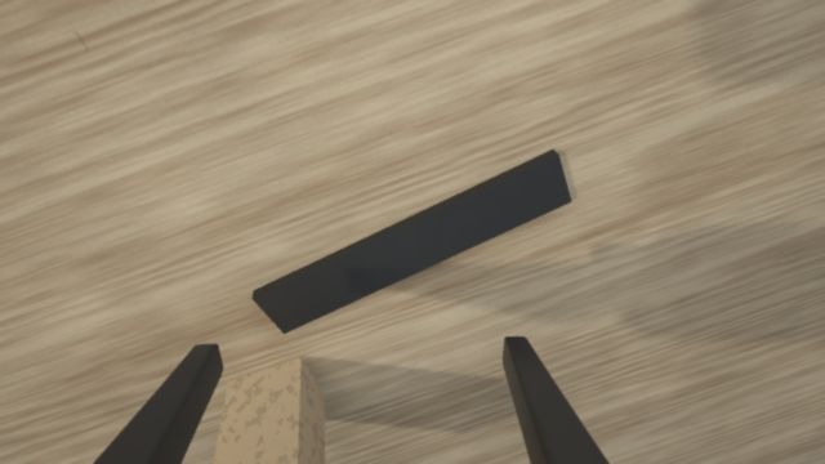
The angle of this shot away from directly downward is 34°.
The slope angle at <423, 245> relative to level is 0°.
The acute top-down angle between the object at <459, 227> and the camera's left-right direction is 24°.
